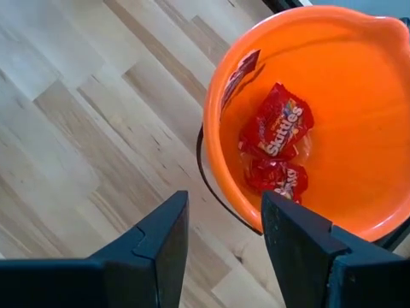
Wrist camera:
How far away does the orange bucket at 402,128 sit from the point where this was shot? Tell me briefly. 21.3 cm or so.
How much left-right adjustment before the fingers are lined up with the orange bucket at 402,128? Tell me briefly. It comes to 14.4 cm right.
